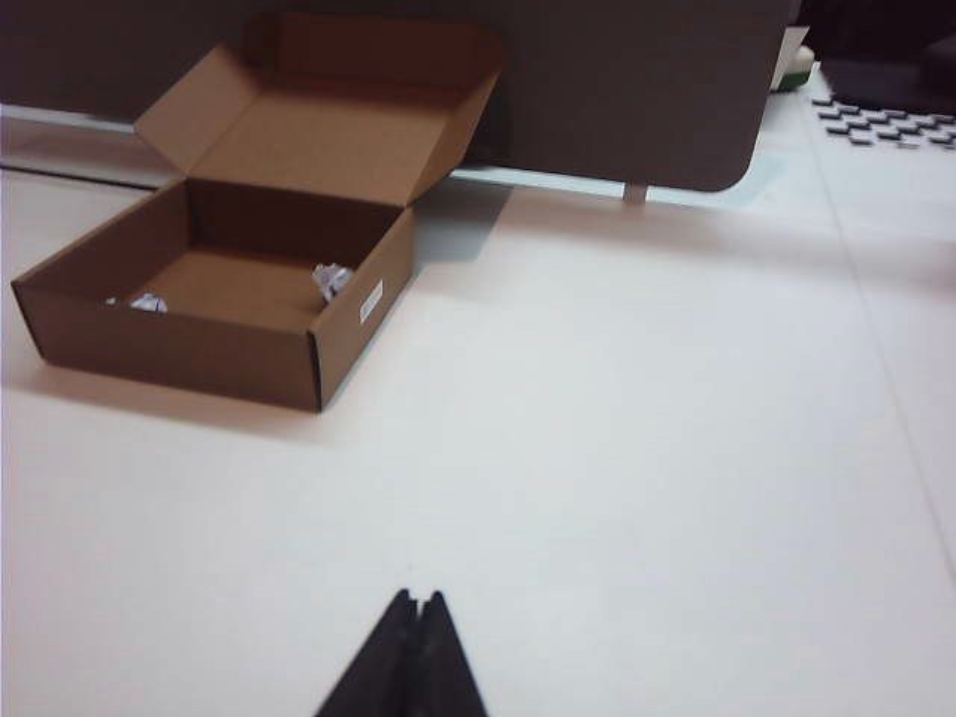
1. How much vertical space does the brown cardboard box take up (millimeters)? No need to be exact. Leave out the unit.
144
